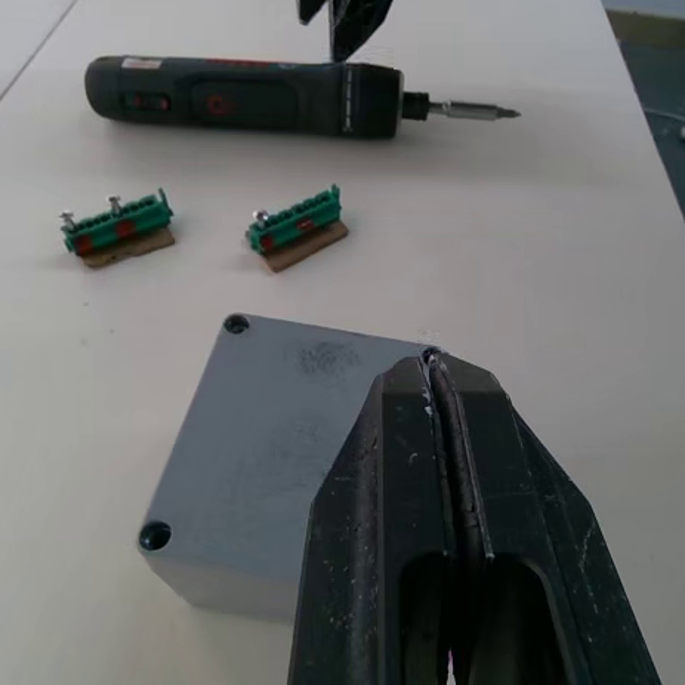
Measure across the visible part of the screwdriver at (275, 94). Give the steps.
Actual size ≈ 24.6 cm
Opposite edges: (84, 82), (515, 111)
Size in the image = √((515 − 84)² + (111 − 82)²) = 432 px
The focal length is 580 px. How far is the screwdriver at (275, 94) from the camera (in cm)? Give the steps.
Distance = focal length × actual size ÷ size in the image = 580 × 24.6 ÷ 432 = 33.0 cm
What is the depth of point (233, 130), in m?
0.326
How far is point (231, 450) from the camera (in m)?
0.152
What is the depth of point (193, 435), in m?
0.154
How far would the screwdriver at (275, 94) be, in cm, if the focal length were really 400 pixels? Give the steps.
Distance = focal length × actual size ÷ size in the image = 400 × 24.6 ÷ 432 = 22.8 cm
